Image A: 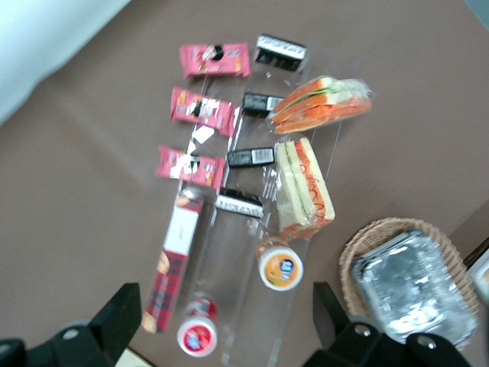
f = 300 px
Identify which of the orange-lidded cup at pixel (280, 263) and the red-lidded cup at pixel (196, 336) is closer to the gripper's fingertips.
the orange-lidded cup
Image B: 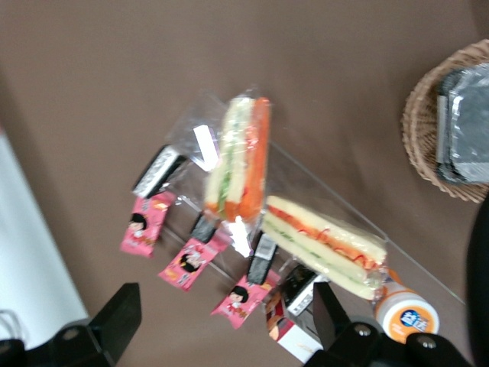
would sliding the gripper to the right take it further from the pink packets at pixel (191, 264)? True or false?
true
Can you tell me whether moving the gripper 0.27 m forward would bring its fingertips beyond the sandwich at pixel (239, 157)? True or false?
true
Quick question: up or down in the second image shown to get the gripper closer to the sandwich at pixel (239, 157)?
up
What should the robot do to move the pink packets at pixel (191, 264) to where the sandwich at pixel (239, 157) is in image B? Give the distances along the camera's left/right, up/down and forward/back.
right by 0.082 m, up by 0.153 m and back by 0.189 m
